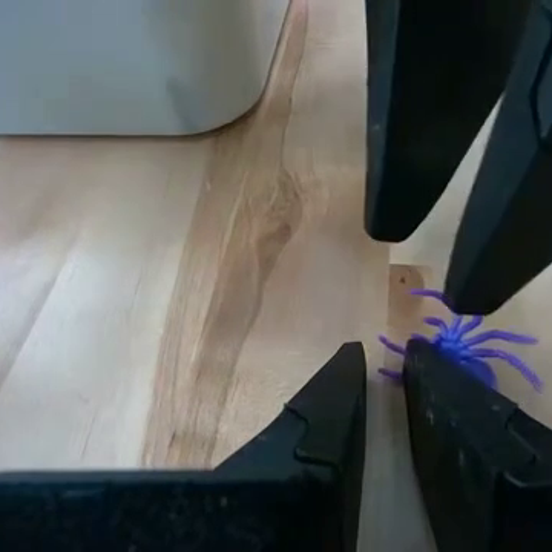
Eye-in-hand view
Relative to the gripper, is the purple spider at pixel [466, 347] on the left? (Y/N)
N
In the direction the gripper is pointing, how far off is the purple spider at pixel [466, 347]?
0.5 cm
